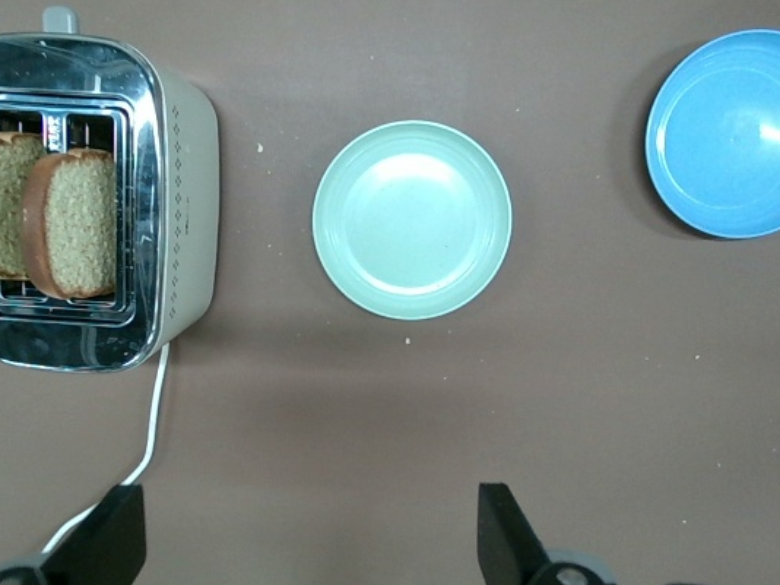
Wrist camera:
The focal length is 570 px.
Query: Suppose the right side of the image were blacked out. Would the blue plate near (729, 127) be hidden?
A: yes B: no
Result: A: yes
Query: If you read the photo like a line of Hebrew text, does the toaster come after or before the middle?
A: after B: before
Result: A: after
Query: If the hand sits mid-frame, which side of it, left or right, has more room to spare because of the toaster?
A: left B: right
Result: B: right
